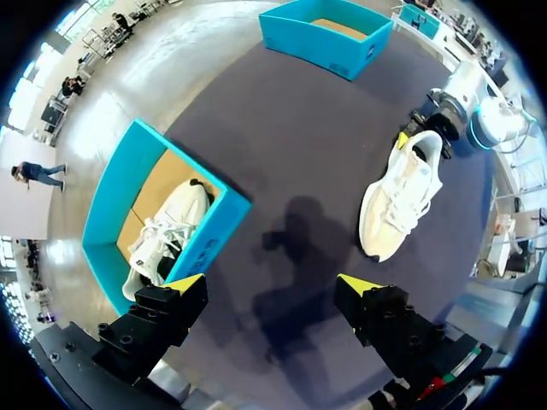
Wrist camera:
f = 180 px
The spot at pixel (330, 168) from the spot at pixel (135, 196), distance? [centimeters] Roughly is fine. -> 49 cm
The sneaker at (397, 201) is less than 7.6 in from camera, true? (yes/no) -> No
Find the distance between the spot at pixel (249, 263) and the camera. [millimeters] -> 348 mm
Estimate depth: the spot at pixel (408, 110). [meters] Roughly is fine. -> 0.33 m
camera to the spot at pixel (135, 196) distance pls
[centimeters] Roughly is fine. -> 39 cm
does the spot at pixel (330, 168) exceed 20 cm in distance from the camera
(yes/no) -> Yes
